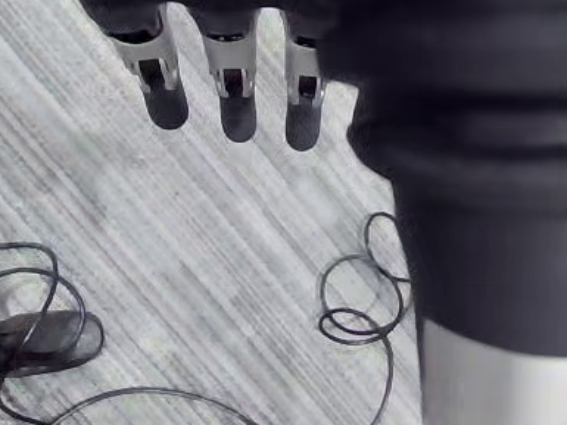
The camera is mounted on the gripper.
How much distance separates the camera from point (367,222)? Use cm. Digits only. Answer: 72.4
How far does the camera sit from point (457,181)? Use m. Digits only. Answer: 0.060
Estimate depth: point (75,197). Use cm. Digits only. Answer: 57.7
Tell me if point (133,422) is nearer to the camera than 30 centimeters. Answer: nope
